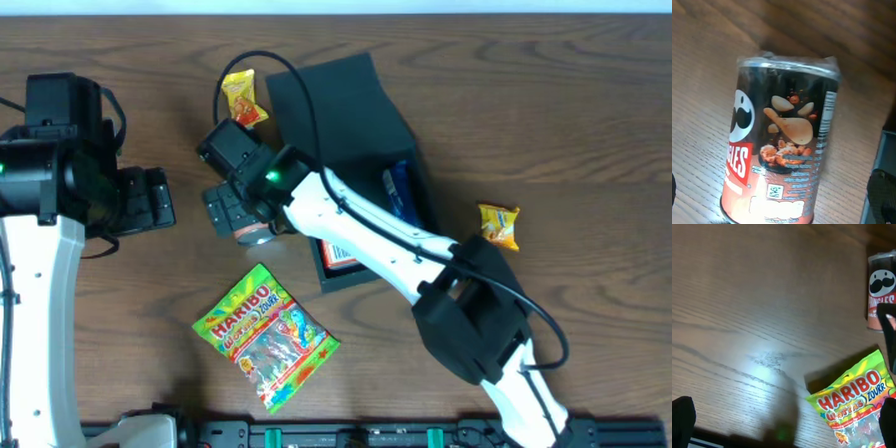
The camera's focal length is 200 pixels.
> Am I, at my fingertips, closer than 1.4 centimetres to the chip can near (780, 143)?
no
